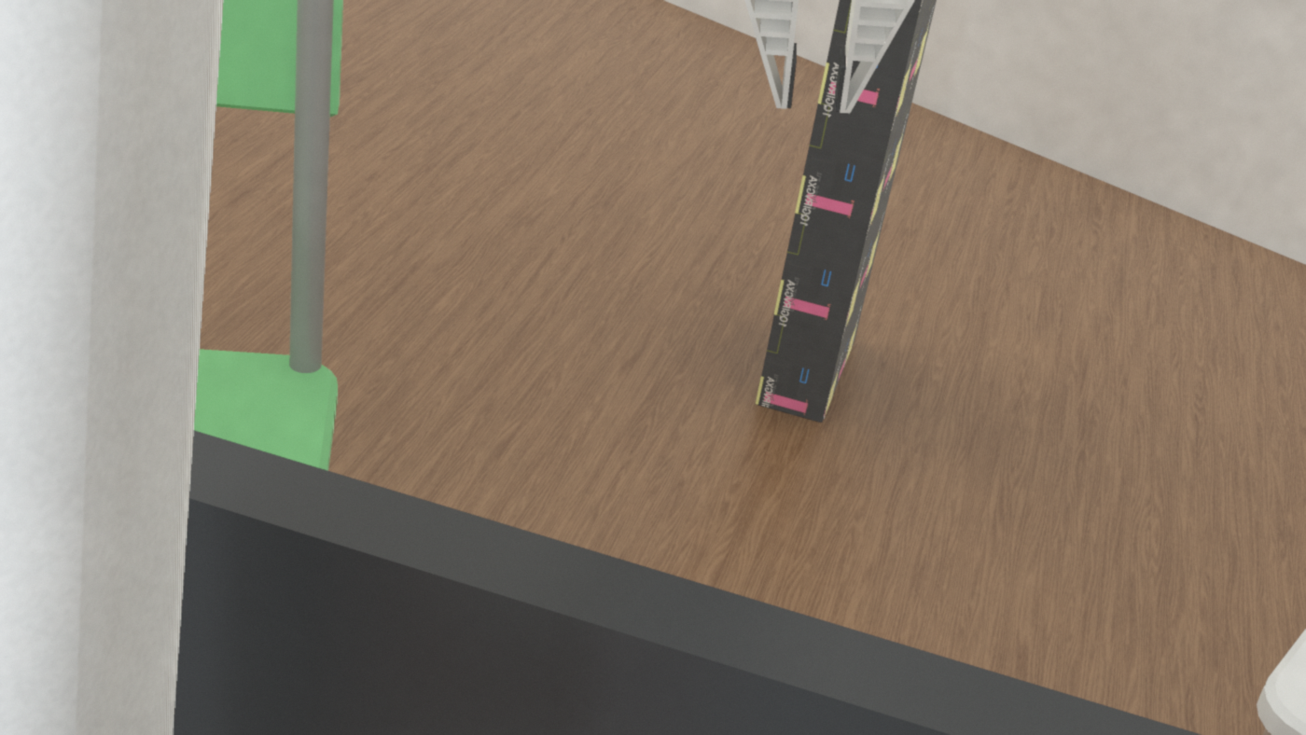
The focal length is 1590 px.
Which is farther from the spot the photo was taken from, the point at x=22, y=340 or the point at x=320, y=732?
The point at x=320, y=732.
Is the point at x=1006, y=122 nearer the camera than the point at x=125, y=239 is? Write 1 for yes and 0 for no.
0
Which one's further back, the point at x=1169, y=386 or the point at x=903, y=105?
The point at x=1169, y=386.
Let me know the depth of the point at x=6, y=83. A rough figure will do. Write numbers in words.
One hundred seven millimetres.
